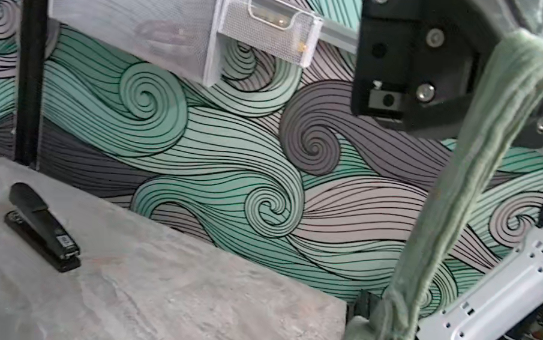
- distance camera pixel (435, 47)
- 17.9 centimeters
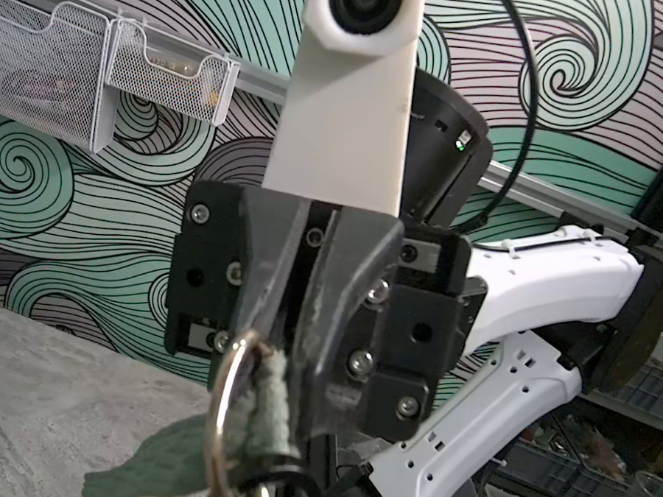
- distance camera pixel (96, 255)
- 71.4 centimeters
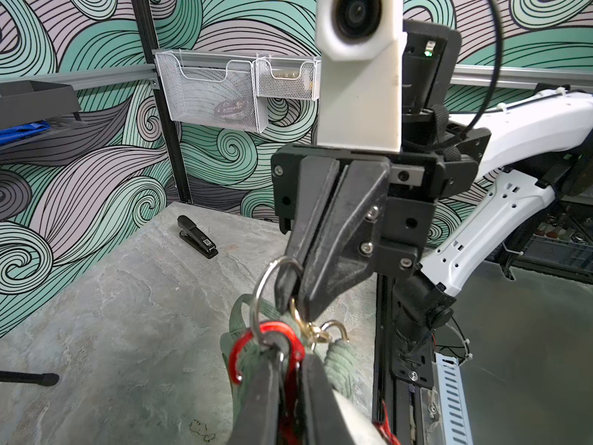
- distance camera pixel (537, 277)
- 66.5 centimeters
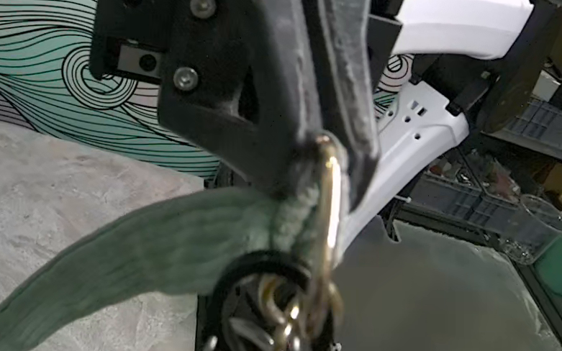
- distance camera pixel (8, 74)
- 69.7 centimeters
